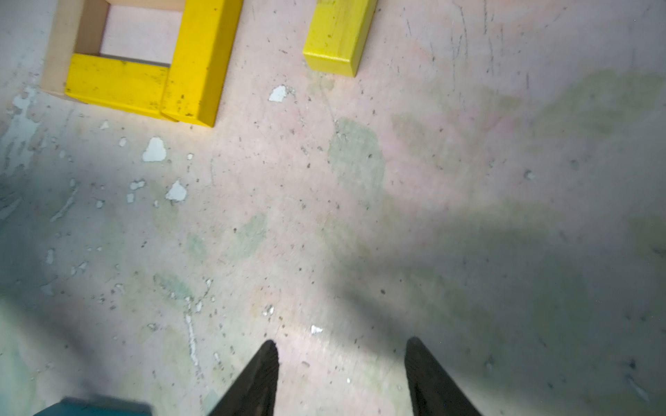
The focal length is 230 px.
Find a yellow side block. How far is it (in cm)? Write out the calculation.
Pixel: (193, 91)
Edge pixels: (174, 51), (227, 64)
Size in pixels = sqrt((227 - 174)**2 + (64 - 51)**2) = 55 px
Real size ~ 3.4 cm
Distance from the camera = focal length * real size / size in pixels = 230 * 3.4 / 55 = 14.2 cm
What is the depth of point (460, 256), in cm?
12.4
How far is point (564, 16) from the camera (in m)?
0.118
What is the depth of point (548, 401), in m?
0.112
